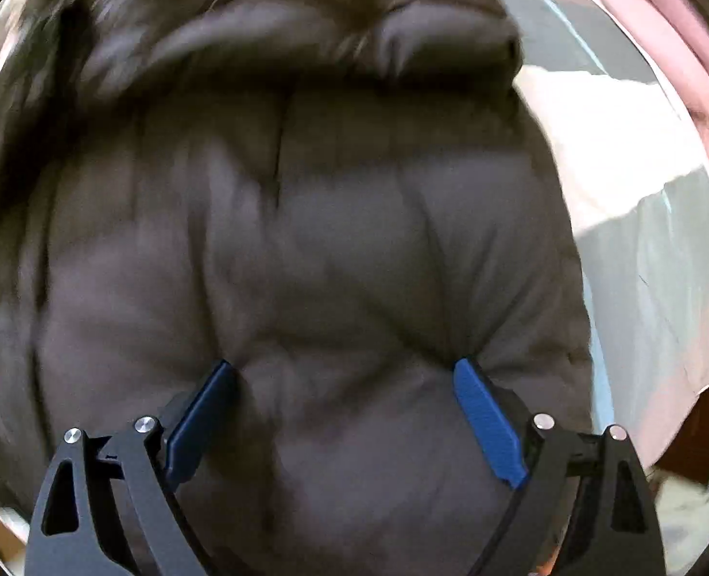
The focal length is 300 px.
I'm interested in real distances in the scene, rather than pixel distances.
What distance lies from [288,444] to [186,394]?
0.044m

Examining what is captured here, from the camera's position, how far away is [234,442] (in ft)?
0.320

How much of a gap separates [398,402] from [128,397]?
0.112m

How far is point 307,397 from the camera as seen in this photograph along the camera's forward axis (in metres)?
0.106

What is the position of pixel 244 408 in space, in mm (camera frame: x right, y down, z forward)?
(-42, 47, 103)

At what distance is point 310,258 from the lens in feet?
0.352

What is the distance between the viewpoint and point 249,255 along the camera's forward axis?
0.354ft

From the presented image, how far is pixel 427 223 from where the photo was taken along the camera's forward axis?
11.1 centimetres

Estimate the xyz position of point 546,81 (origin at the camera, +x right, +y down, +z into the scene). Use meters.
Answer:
(0.171, -0.180, 0.174)

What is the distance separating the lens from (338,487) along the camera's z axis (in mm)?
95

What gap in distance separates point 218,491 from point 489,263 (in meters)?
0.139

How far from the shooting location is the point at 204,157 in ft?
0.362

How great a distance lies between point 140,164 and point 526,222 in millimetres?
180

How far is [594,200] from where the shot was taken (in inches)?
6.64

